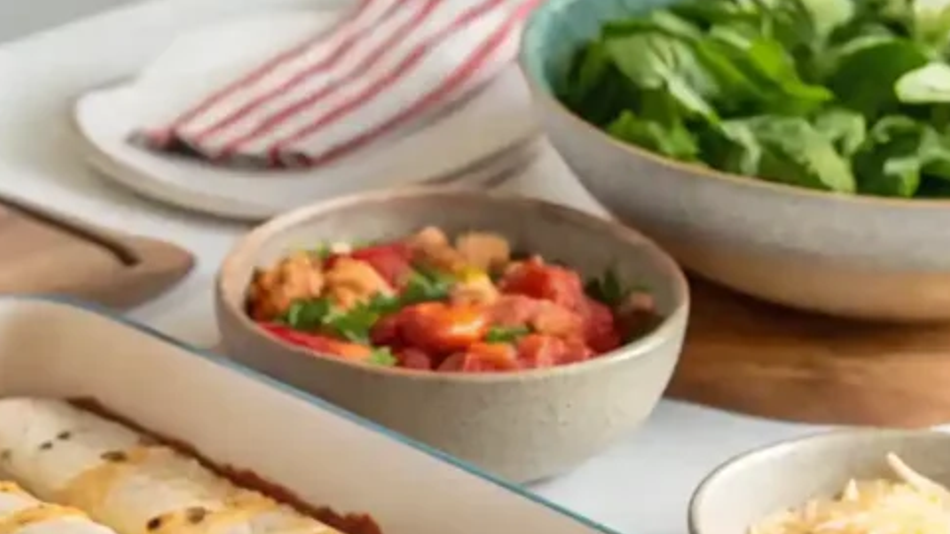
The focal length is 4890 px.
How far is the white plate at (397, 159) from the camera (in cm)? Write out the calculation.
Opposite edges: (83, 151), (521, 74)
True size ≈ 16.8 cm
Size in pixels = √((521 − 83)² + (151 − 74)²) = 445 px
Depth = focal length × true size / size in pixels = 4890 × 16.8 / 445 = 184.6 cm
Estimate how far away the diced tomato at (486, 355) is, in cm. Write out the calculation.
Opposite edges: (437, 367), (521, 364)
True size ≈ 2.7 cm
Size in pixels = √((521 − 437)² + (367 − 364)²) = 84 px
Depth = focal length × true size / size in pixels = 4890 × 2.7 / 84 = 157.2 cm
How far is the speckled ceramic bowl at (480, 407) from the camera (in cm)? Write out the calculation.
Opposite edges: (247, 231), (654, 408)
True size ≈ 14.2 cm
Size in pixels = √((654 − 247)² + (408 − 231)²) = 444 px
Depth = focal length × true size / size in pixels = 4890 × 14.2 / 444 = 156.4 cm
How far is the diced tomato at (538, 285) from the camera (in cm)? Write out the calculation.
Opposite edges: (502, 276), (586, 295)
True size ≈ 2.9 cm
Size in pixels = √((586 − 502)² + (295 − 276)²) = 86 px
Depth = focal length × true size / size in pixels = 4890 × 2.9 / 86 = 164.9 cm
